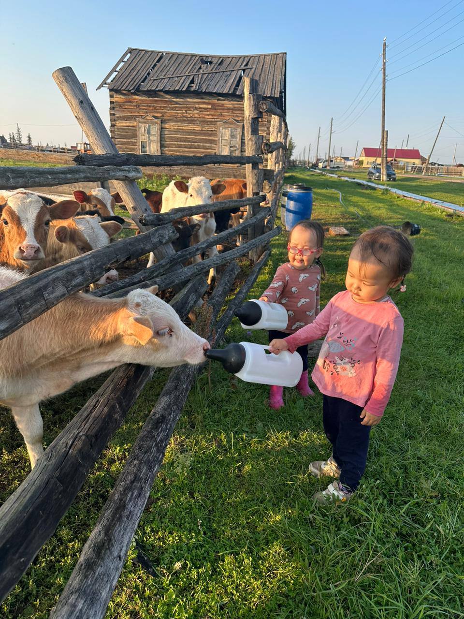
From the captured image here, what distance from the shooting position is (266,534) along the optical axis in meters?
2.12

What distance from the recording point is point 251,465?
2.60 metres

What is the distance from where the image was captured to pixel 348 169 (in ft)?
230

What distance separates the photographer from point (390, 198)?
18.8 m

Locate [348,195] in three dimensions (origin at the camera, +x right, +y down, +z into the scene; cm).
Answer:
(644, -630, 1934)

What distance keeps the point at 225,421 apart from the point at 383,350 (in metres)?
1.56

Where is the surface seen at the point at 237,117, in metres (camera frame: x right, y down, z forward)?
(0.25, -9.56, 17.38)

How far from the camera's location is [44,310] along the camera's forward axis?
1743 millimetres

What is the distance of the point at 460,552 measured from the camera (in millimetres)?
1962

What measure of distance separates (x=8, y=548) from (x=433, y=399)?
3397 millimetres

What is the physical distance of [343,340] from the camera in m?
2.18

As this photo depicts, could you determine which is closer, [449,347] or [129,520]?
[129,520]

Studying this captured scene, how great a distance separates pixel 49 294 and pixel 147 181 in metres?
15.2

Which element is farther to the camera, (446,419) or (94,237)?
(94,237)

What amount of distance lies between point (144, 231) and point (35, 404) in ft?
7.64

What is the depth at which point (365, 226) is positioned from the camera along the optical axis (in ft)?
35.1

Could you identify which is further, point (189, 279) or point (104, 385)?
point (189, 279)

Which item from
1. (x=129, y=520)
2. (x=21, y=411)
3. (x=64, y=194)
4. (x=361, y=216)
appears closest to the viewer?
(x=129, y=520)

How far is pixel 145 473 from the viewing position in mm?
1869

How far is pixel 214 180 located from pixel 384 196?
48.9 ft

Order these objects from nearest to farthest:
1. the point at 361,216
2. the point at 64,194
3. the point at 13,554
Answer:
the point at 13,554 < the point at 64,194 < the point at 361,216

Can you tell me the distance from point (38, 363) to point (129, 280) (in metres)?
1.53

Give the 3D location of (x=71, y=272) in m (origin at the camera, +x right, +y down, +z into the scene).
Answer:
(-0.92, -0.21, 2.00)
